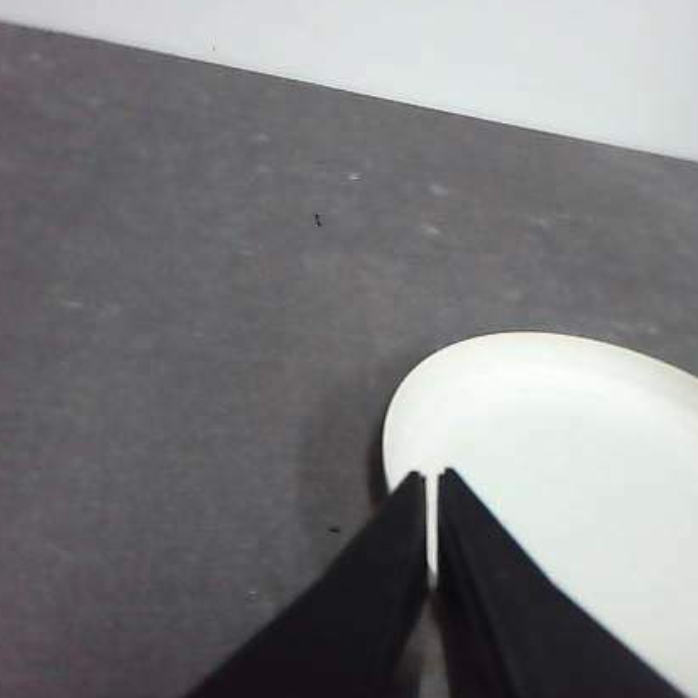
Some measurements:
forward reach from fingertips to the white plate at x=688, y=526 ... 16 centimetres
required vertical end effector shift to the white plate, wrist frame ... Down by 13 centimetres
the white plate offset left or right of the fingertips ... Right by 10 centimetres
